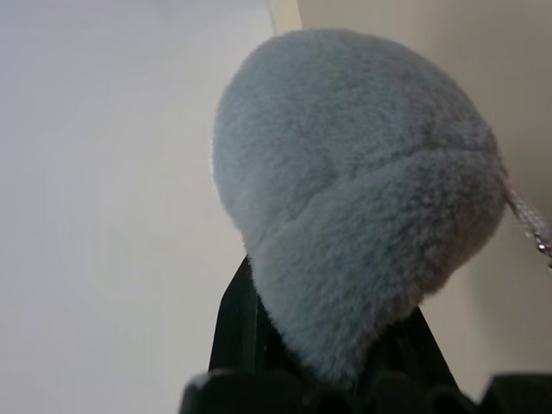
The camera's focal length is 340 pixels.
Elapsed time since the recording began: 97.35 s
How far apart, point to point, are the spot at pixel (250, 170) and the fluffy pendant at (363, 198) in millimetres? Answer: 22
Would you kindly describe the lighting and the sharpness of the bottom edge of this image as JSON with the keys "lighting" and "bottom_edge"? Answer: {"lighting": "dim on the side facing the camera", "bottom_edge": "dark and blurry"}
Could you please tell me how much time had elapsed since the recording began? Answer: The elapsed time was 97.35 seconds.
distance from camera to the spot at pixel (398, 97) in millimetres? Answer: 62
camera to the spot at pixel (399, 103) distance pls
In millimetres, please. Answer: 61
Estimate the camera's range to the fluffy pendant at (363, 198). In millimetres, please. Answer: 57
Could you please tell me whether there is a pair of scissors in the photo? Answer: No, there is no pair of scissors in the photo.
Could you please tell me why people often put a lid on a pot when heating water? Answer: A lid keeps the heat in, so the water boils sooner.
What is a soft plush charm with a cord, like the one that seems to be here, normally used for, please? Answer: It is normally hung on a bag or a set of keys as a decoration.
